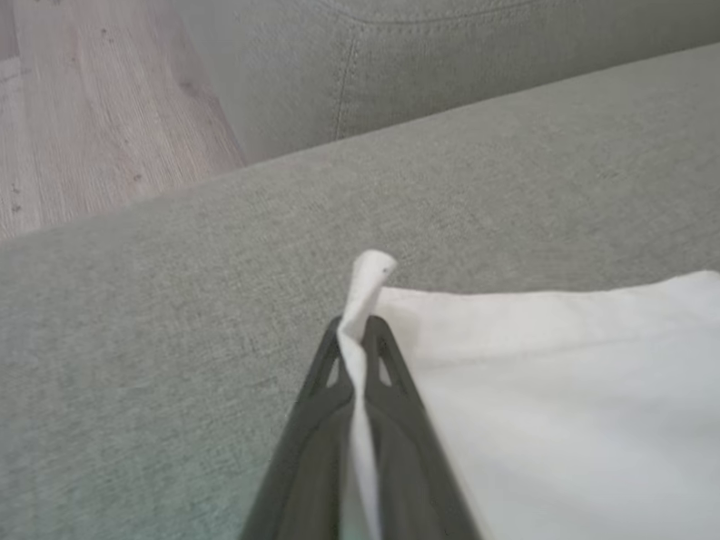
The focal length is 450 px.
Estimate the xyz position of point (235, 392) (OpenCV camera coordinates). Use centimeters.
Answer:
(-3.4, 3.3, 11.8)

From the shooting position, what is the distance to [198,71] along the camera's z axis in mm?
727

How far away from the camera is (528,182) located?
0.165 meters

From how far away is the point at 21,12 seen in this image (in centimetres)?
78.5

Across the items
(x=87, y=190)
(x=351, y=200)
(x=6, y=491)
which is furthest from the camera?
(x=87, y=190)

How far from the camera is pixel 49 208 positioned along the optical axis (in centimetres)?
58.2

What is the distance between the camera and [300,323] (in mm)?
130

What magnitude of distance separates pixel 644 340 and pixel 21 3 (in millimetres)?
1094

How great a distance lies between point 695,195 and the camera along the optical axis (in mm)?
160

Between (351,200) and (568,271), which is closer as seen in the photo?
(568,271)

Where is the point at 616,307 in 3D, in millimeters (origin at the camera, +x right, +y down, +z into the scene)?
(78, 11, 133)

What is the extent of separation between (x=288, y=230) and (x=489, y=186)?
0.075 meters

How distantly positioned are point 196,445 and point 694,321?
0.476 ft

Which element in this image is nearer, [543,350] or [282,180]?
[543,350]

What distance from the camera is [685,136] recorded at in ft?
0.591

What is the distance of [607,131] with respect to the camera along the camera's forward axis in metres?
0.183

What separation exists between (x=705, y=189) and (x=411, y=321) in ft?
0.415
